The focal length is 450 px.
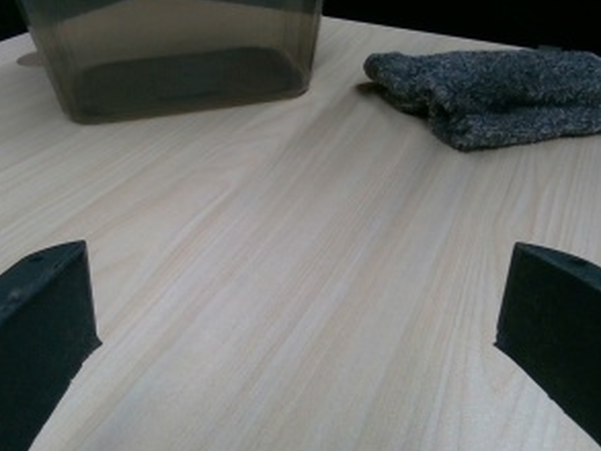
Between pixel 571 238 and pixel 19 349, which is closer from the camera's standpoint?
pixel 19 349

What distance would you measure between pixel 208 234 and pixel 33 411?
0.558ft

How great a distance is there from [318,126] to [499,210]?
136 mm

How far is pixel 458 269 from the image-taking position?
0.226m

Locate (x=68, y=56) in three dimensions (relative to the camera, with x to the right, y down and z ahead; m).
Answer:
(-0.156, -0.114, 0.286)

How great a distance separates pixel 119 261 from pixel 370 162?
167 mm

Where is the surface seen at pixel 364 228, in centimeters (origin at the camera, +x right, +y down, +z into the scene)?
(3.4, 0.2, 24.6)

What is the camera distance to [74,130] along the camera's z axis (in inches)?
12.44

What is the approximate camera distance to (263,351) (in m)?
0.184

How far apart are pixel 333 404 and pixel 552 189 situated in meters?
0.198

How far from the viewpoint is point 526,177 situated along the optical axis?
29.0 centimetres

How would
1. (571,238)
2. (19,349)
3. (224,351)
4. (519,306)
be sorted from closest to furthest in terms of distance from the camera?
1. (19,349)
2. (519,306)
3. (224,351)
4. (571,238)

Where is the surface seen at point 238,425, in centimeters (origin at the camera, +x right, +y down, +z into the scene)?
(-2.3, 7.3, 16.0)

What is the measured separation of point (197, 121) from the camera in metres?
0.330

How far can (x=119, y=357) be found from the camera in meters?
0.177

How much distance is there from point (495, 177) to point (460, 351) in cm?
13.8

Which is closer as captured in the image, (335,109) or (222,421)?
(222,421)

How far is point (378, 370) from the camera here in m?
0.181

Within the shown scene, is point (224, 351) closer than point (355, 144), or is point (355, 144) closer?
point (224, 351)

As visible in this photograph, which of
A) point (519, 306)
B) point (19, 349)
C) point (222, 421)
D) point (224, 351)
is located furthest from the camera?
point (224, 351)

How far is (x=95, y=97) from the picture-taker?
309mm

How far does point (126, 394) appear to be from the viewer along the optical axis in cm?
16.6

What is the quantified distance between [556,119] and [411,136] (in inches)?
3.80
